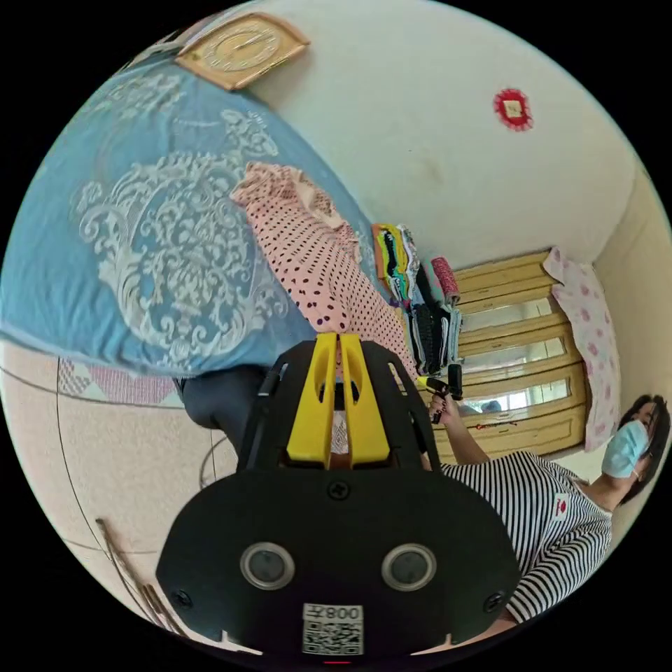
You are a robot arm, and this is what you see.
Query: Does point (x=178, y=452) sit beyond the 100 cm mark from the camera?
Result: No.
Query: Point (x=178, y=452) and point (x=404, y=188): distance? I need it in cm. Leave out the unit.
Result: 187.8
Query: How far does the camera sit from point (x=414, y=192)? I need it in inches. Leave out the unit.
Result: 40.6
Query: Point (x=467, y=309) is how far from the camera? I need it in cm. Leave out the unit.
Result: 176.0
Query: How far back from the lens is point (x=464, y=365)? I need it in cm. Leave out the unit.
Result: 174.5
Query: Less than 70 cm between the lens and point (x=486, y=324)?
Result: No.
